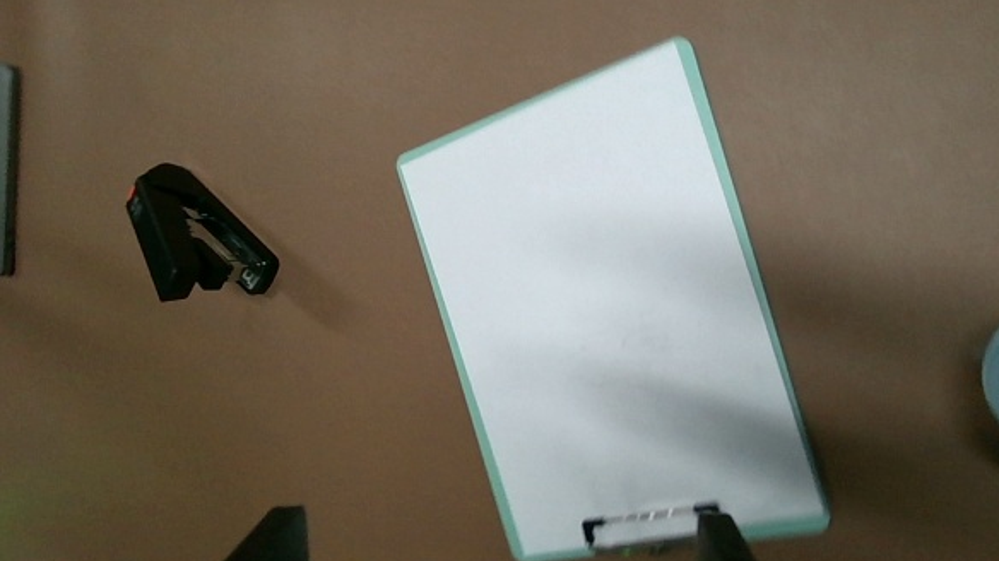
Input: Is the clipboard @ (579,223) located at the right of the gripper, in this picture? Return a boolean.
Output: true
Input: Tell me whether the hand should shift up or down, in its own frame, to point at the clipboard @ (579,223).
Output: Up.
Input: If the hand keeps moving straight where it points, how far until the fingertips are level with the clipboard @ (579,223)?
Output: About 27.9 centimetres.
